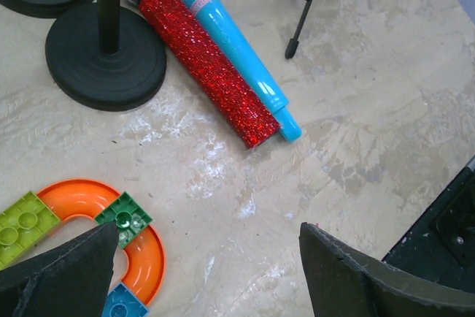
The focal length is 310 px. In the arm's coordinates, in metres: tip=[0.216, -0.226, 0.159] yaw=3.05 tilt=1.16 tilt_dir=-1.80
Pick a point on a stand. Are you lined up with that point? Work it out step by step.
Stand: pixel (105, 52)
Spot straight below the gripper: (165, 249)
Error right in the picture ≈ -0.068 m
Error up in the picture ≈ 0.174 m
Picture right, in the arm's axes = (cos(yaw), sin(yaw)) = (cos(3.05), sin(3.05)) = (-0.996, 0.091)
Picture up, in the arm's axes = (-sin(yaw), cos(yaw)) = (-0.091, -0.996)
Move = error right × picture right + error up × picture up = -0.068 × (-0.996, 0.091) + 0.174 × (-0.091, -0.996) = (0.052, -0.179) m
Target = tip + move = (0.216, -0.226) + (0.052, -0.179) = (0.268, -0.405) m
Length of the move = √(0.052² + (-0.179)²) = 0.186 m
Lined up (within 0.02 m)? 0.186 ≥ 0.02, so no
